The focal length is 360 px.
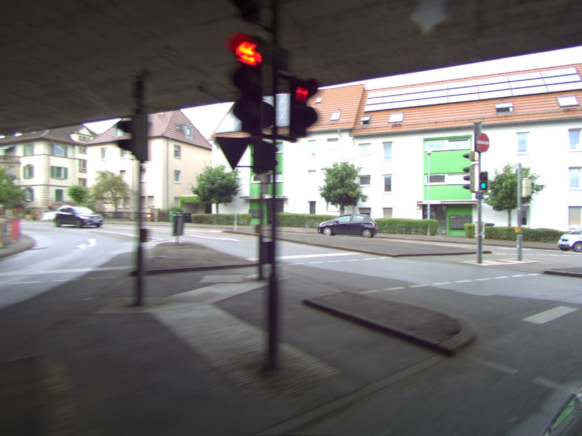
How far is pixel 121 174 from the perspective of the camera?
4307 centimetres

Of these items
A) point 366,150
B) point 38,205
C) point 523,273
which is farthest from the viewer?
point 38,205

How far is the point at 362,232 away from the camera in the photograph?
73.6ft

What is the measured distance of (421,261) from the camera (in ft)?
35.1

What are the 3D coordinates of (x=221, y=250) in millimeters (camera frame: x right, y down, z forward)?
(-2237, 1005, 11661)

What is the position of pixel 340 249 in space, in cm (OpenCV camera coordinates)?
(184, 114, 1349)

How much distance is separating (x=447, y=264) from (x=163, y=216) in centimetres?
3136

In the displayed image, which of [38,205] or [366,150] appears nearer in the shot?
[366,150]

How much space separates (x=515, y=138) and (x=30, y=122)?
29.9m

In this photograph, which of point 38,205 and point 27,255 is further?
point 38,205

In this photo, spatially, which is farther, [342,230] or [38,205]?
[38,205]

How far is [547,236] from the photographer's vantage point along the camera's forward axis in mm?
24891

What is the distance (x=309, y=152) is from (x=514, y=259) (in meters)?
23.3

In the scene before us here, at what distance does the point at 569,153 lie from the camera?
25.9 m

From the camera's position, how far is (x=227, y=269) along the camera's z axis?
8.71 metres

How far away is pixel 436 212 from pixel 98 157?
128 feet

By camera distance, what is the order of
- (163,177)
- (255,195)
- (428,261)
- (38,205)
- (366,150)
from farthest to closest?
1. (38,205)
2. (163,177)
3. (255,195)
4. (366,150)
5. (428,261)

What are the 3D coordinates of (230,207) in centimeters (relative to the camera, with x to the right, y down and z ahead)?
(-612, -102, 3647)

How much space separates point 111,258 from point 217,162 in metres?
25.2

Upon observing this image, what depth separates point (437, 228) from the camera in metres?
26.3

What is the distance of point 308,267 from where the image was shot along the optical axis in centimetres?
927

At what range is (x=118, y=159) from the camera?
42.9 meters

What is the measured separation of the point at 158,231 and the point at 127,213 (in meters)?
16.8
